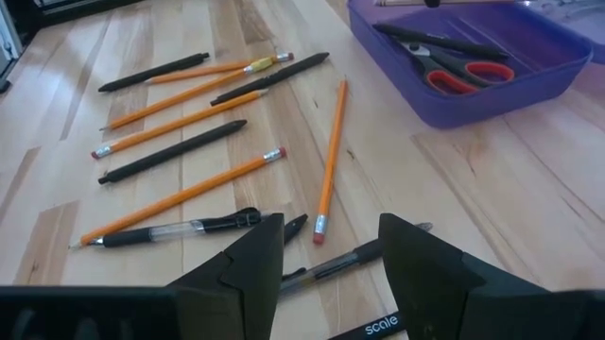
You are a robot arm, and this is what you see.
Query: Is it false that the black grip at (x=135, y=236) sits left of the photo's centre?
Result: No
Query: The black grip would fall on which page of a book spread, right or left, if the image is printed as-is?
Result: Left
